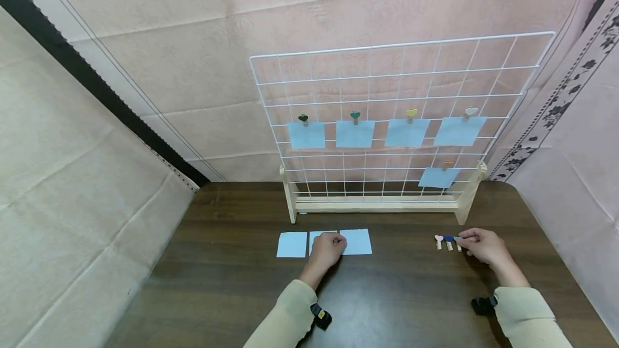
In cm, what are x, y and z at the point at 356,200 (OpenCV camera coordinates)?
(13.4, 8.2, 68.4)

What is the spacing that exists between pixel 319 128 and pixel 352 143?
0.257ft

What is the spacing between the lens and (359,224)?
2.202 feet

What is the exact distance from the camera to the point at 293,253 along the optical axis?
2.080ft

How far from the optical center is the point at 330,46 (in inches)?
17.15

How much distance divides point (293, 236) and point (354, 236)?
16.6 centimetres

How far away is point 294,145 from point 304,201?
0.778 feet

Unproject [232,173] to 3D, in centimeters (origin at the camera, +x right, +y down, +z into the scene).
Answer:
(-25.7, -0.3, 81.2)

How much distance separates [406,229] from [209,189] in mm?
654

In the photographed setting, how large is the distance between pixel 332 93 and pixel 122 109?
19.10 inches

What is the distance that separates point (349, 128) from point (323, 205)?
0.992ft

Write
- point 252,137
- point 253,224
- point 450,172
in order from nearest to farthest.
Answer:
point 450,172, point 252,137, point 253,224

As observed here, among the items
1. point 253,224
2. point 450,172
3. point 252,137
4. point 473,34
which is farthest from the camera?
point 253,224

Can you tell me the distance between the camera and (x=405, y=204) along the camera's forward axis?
0.669 metres

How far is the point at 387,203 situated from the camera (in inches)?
26.50

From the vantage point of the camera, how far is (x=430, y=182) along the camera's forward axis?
0.582 m

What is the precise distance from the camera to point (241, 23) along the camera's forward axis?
1.375 ft

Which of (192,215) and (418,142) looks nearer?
(418,142)

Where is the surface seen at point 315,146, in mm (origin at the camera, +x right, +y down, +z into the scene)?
(14, -67, 540)

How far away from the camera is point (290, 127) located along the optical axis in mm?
499

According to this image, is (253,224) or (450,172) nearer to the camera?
(450,172)

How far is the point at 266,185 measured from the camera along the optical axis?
2.811 feet
